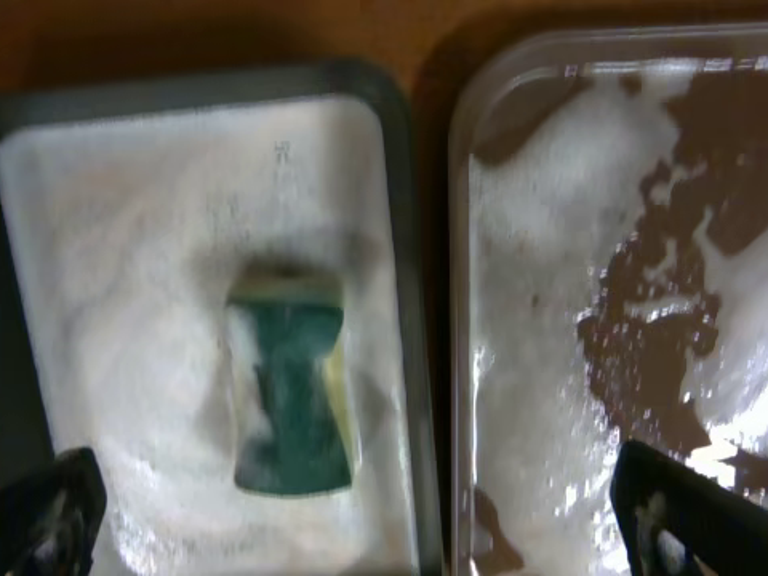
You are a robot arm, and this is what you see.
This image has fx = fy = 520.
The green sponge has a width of 46 mm.
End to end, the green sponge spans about 96 mm.
